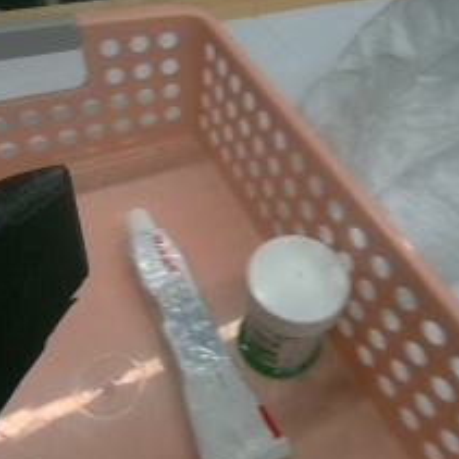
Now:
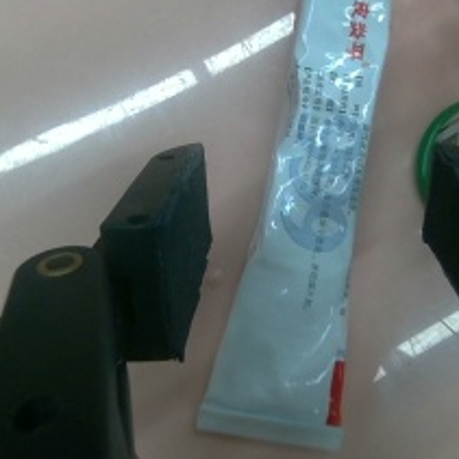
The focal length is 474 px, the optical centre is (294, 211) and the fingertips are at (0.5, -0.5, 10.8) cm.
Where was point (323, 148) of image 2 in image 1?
[183, 314]
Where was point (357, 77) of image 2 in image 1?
[179, 278]
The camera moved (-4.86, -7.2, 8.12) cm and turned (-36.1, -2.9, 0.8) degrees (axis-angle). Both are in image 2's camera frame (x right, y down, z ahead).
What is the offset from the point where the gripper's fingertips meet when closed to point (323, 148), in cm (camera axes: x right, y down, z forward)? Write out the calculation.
Same point in image 1: (183, 314)
Lens distortion: small
With the camera's turn undone = (183, 314) rotated by (36.1, 2.9, -0.8) degrees = (202, 4)
Disparity in y = 4 − 148 = -144 px
Pixels from centre = 4 − 211 = -207 px
Depth = (focal length × move down − pixels from centre × move ahead) / disparity = (474 × (-7.2) − (-207) × 8.12) / (-144) = (-3412.8 − (-1680.84)) / (-144) = -1731.96 / (-144) = 12.0 cm
Right of the camera = (x − centre x) × depth / focal length = (323 − 294) × 12.0 / 474 = 0.7 cm
Down from the camera = (y − centre y) × depth / focal length = (148 − 211) × 12.0 / 474 = -1.6 cm
Offset = (right, down, depth) − fingertips = (0.7, -1.6, 12.0) − (0.5, -0.5, 10.8) = (0.2, -1.1, 1.2) cm
Would closing now pinch that exact spot? no
